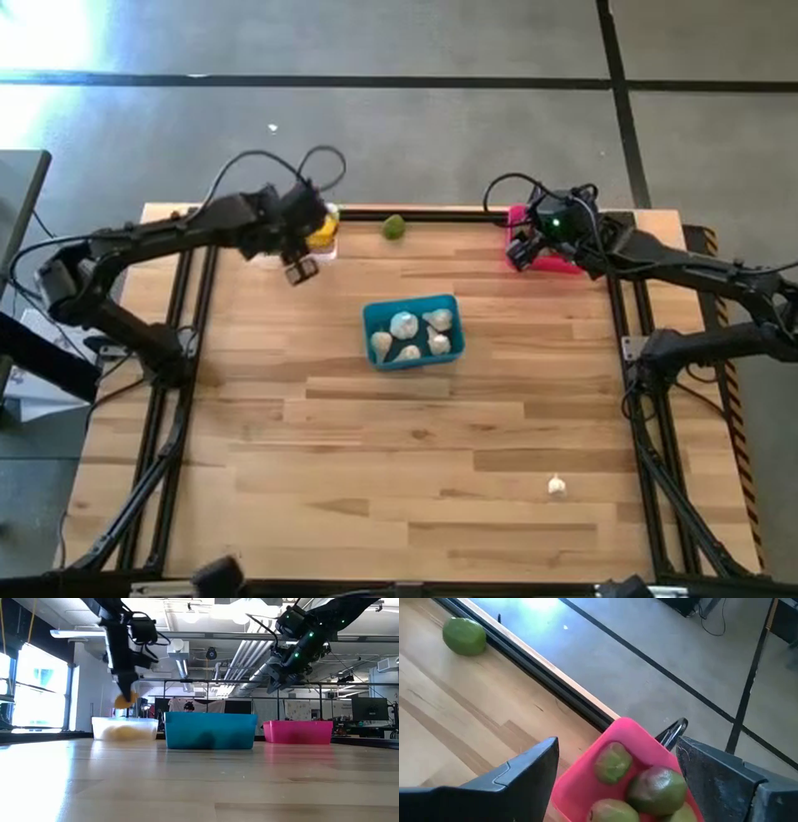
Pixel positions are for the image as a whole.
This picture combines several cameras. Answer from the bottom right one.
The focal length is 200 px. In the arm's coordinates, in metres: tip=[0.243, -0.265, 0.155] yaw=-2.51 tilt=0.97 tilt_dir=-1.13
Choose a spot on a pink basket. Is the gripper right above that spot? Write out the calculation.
Pink basket: at (604, 738)
Spot straight below the gripper: (575, 796)
Gap right in the picture ≈ 0.023 m
Gap up in the picture ≈ 0.056 m
Picture right, in the arm's axes = (cos(yaw), sin(yaw)) = (cos(-2.51), sin(-2.51)) = (-0.807, -0.590)
Picture up, in the arm's axes = (-sin(yaw), cos(yaw)) = (0.590, -0.807)
Move = gap right * picture right + gap up * picture up = 0.023 * (-0.807, -0.590) + 0.056 * (0.590, -0.807) = (0.014, -0.059) m
Target = tip + move = (0.243, -0.265) + (0.014, -0.059) = (0.257, -0.324) m
Length of the move = sqrt(0.014^2 + (-0.059)^2) = 0.061 m
Lined up (within 0.02 m)? 0.061 >= 0.02, so no
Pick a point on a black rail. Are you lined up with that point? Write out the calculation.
Black rail: at (548, 676)
Spot straight below the gripper: (575, 796)
Gap right in the picture ≈ -0.054 m
Gap up in the picture ≈ 0.161 m
Picture right, in the arm's axes = (cos(yaw), sin(yaw)) = (cos(-2.51), sin(-2.51)) = (-0.807, -0.590)
Picture up, in the arm's axes = (-sin(yaw), cos(yaw)) = (0.590, -0.807)
Move = gap right * picture right + gap up * picture up = -0.054 * (-0.807, -0.590) + 0.161 * (0.590, -0.807) = (0.139, -0.098) m
Target = tip + move = (0.243, -0.265) + (0.139, -0.098) = (0.382, -0.363) m
Length of the move = sqrt(0.139^2 + (-0.098)^2) = 0.170 m
Lined up (within 0.02 m)? 0.170 >= 0.02, so no
